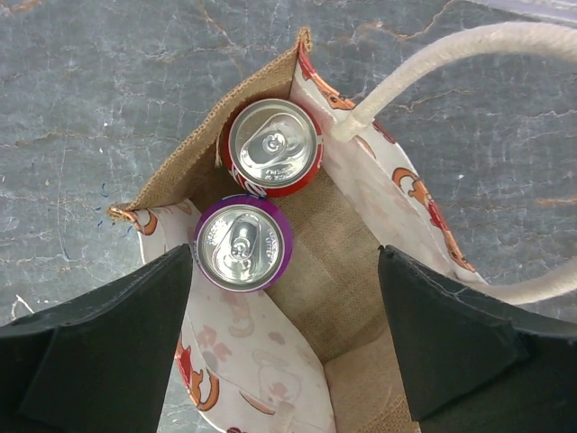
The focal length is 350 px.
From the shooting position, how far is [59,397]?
65 mm

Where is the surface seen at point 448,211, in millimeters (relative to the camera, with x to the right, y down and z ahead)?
(153, -6, 335)

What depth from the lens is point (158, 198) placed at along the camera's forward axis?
193 millimetres

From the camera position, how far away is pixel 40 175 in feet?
1.05

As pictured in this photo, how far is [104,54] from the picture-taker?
1.037 ft

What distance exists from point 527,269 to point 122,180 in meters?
0.40

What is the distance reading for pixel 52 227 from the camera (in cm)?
32.3

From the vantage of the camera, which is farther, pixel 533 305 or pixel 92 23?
pixel 533 305

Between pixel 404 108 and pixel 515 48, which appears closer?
pixel 515 48

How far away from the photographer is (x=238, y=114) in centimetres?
20.5

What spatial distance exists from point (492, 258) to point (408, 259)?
266mm

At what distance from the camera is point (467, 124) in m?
0.33

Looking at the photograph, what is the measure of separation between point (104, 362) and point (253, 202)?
146 mm

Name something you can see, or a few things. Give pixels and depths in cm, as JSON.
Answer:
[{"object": "red can", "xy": [272, 147], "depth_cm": 21.2}, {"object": "white handle", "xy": [424, 68], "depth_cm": 13.6}, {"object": "bag", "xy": [343, 271], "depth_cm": 33.3}, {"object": "purple can", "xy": [242, 244], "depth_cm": 21.3}]

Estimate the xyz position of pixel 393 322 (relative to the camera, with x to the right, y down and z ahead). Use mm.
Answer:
(39, 39, 130)

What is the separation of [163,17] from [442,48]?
0.28 m

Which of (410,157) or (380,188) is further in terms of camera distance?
(410,157)

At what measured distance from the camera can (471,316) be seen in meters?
0.08
